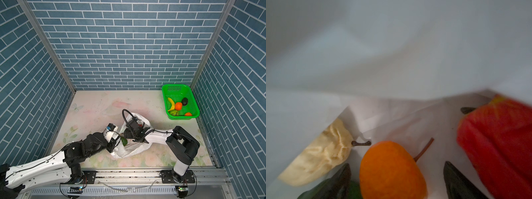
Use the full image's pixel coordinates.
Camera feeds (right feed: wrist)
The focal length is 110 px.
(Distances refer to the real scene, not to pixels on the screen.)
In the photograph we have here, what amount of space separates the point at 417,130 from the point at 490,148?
0.065m

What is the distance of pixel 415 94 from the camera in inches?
4.82

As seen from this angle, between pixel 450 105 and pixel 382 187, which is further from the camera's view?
pixel 450 105

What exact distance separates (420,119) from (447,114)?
2.6cm

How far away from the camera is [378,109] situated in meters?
0.136

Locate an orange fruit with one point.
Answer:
(392, 172)

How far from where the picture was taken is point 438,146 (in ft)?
0.355

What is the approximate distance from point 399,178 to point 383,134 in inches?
2.42

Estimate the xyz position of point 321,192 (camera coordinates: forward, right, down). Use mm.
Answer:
(61, -45, 50)

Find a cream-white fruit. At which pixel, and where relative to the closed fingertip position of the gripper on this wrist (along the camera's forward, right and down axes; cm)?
(323,158), offset (1.2, -6.9, 0.0)

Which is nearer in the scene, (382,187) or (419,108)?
(382,187)

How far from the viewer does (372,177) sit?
0.247ft

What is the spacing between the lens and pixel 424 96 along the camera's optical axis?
119 mm

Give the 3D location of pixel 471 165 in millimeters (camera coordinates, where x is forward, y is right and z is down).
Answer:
(97, 63, 54)

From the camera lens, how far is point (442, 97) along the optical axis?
0.112 m

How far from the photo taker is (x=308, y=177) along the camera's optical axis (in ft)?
0.334

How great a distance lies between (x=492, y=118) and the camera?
0.202 ft

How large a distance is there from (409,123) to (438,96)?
1.54 inches
